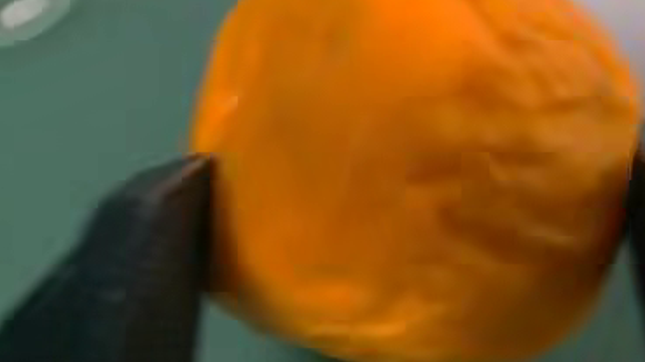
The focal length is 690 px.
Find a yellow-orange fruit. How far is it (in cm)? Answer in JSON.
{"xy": [416, 119], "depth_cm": 7.5}
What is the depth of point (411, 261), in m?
0.078
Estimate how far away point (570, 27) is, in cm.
8.4
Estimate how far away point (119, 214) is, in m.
0.075
